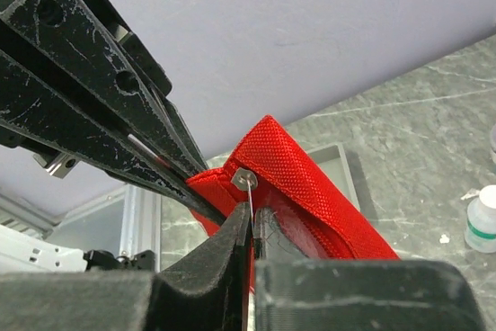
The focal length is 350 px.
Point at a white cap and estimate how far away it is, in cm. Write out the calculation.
Location: (493, 197)
Edges: (495, 185), (495, 209)
Size in the image = 209 − 185 = 24 px
True size ≈ 2.7 cm
Depth = focal length × true size / size in the image = 350 × 2.7 / 24 = 39.4 cm
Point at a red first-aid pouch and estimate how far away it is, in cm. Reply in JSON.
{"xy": [315, 216], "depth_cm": 13.6}
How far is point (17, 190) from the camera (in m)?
0.726
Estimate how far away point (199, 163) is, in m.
0.160
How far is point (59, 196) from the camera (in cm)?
76.5
